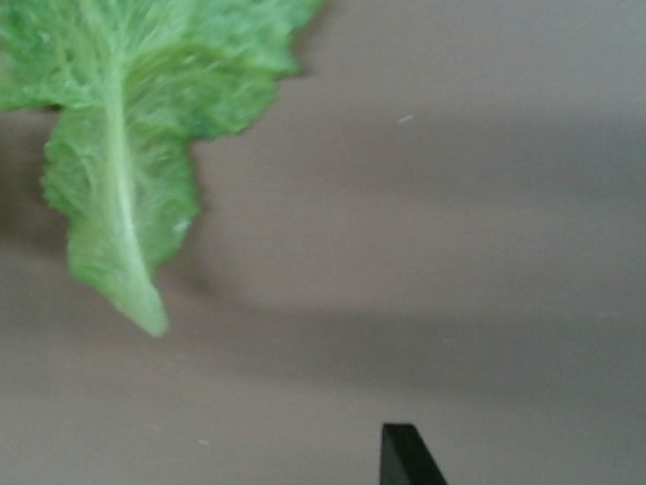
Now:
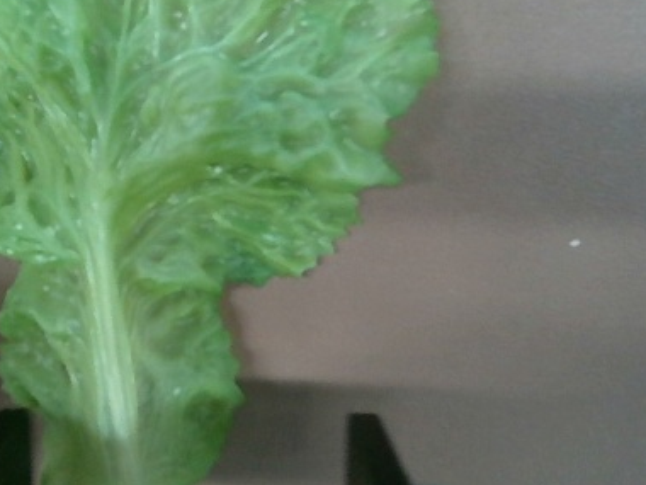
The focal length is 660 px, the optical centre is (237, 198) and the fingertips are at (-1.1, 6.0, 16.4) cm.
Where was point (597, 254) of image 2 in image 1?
[419, 124]
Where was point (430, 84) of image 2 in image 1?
[318, 11]
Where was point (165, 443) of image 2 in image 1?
[148, 226]
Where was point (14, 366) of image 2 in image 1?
[54, 178]
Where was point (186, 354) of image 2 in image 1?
[163, 176]
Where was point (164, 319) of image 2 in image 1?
[150, 153]
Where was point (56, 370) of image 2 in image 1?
[82, 180]
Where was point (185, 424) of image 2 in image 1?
[161, 217]
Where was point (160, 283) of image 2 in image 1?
[151, 125]
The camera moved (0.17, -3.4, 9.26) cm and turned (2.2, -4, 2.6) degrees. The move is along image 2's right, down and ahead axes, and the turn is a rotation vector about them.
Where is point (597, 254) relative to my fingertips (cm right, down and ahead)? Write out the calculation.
Same point in image 1: (419, 124)
Lens distortion: small
Without the rotation = (419, 124) rotated by (-2.2, 4, -2.6) degrees = (466, 139)
Shift in x = 466 − 597 = -131 px
Pixels from centre = 466 − 237 = 229 px
Depth = (focal length × move right − pixels from centre × move ahead) ÷ shift = (660 × 0.17 − 229 × 9.26) ÷ (-131) = (112.2 − 2120.54) ÷ (-131) = -2008.34 ÷ (-131) = 15.3 cm
Right of the camera = (x − centre x) × depth ÷ focal length = (597 − 237) × 15.3 ÷ 660 = 8.3 cm
Down from the camera = (y − centre y) × depth ÷ focal length = (254 − 198) × 15.3 ÷ 660 = 1.3 cm
Offset = (right, down, depth) − fingertips = (8.3, 1.3, 15.3) − (-1.1, 6.0, 16.4) = (9.4, -4.7, -1.1) cm
Would the fingertips close on that exact spot? no
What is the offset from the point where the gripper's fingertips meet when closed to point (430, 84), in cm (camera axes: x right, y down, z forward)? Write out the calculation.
Same point in image 1: (318, 11)
Lens distortion: small
Without the rotation = (318, 11) rotated by (-2.2, 4, -2.6) degrees = (356, 32)
Shift in x = 356 − 430 = -74 px
Pixels from centre = 356 − 237 = 119 px
Depth = (focal length × move right − pixels from centre × move ahead) ÷ shift = (660 × 0.17 − 119 × 9.26) ÷ (-74) = (112.2 − 1101.94) ÷ (-74) = -989.74 ÷ (-74) = 13.4 cm
Right of the camera = (x − centre x) × depth ÷ focal length = (430 − 237) × 13.4 ÷ 660 = 3.9 cm
Down from the camera = (y − centre y) × depth ÷ focal length = (84 − 198) × 13.4 ÷ 660 = -2.3 cm
Offset = (right, down, depth) − fingertips = (3.9, -2.3, 13.4) − (-1.1, 6.0, 16.4) = (5.0, -8.3, -3.0) cm
Would the fingertips close on that exact spot? no
